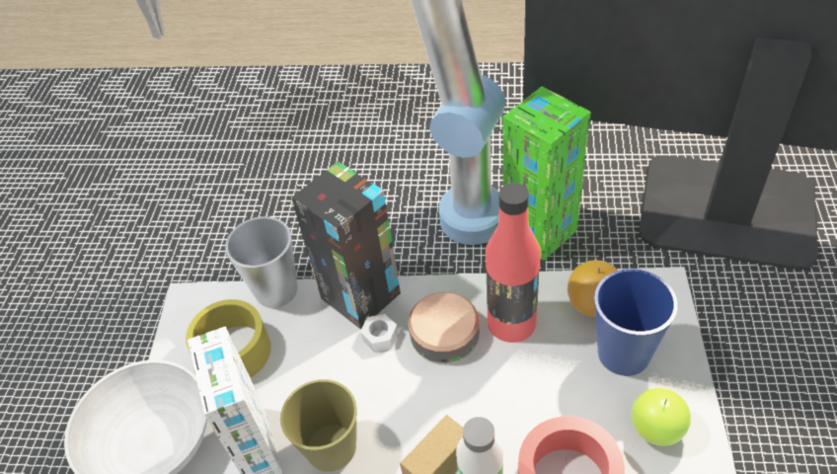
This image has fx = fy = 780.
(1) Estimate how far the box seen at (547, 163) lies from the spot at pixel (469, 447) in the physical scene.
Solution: 34.3 cm.
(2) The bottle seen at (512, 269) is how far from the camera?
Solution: 84.2 cm.
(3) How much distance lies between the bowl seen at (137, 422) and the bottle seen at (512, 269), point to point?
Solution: 47.1 cm.
